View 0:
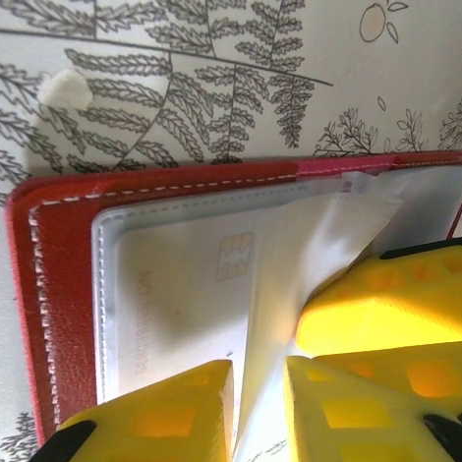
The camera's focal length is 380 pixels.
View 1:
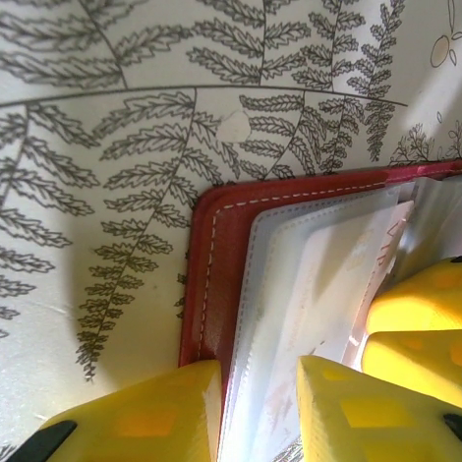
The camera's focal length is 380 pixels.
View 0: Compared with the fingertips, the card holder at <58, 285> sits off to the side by 4 cm to the left.
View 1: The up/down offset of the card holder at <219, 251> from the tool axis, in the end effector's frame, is 4 cm up.
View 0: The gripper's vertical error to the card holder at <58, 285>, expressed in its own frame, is 3 cm up.
